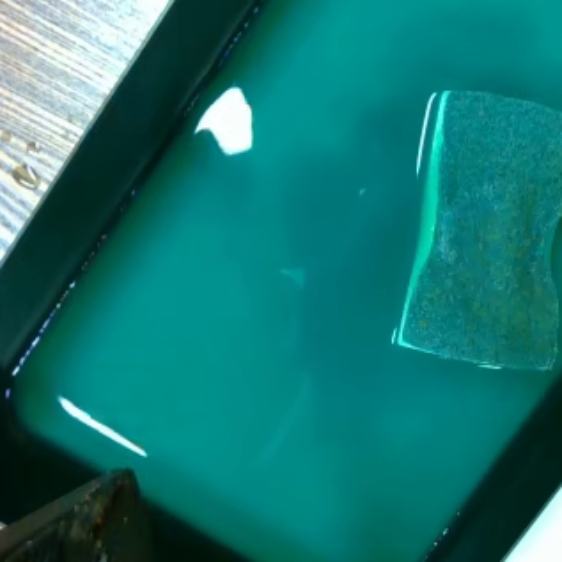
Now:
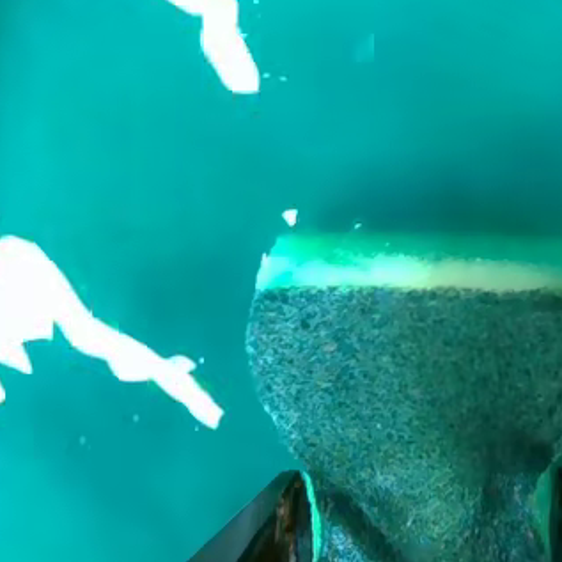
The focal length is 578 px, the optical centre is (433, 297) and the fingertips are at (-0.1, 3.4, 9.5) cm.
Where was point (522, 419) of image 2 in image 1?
[549, 173]
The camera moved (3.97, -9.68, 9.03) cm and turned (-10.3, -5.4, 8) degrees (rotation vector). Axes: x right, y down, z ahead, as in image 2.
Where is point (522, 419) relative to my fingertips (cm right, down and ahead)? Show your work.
In image 1: (549, 173)
Lens distortion: small
With the camera's turn undone = (549, 173) rotated by (10.3, 5.4, -8) degrees = (588, 34)
Parallax in y = 34 - 419 = -385 px
Pixels from centre = 34 - 297 = -263 px
Depth = (focal length · move down - pixels from centre · move ahead) / parallax = (578 · (-9.68) - (-263) · 9.03) / (-385) = (-5595.04 - (-2374.89)) / (-385) = -3220.15 / (-385) = 8.4 cm
Right of the camera = (x - centre x) · depth / focal length = (522 - 433) · 8.4 / 578 = 1.3 cm
Down from the camera = (y - centre y) · depth / focal length = (419 - 297) · 8.4 / 578 = 1.8 cm
Offset = (right, down, depth) - fingertips = (1.3, 1.8, 8.4) - (-0.1, 3.4, 9.5) = (1.4, -1.6, -1.1) cm
Is that point where the fingertips would close? no
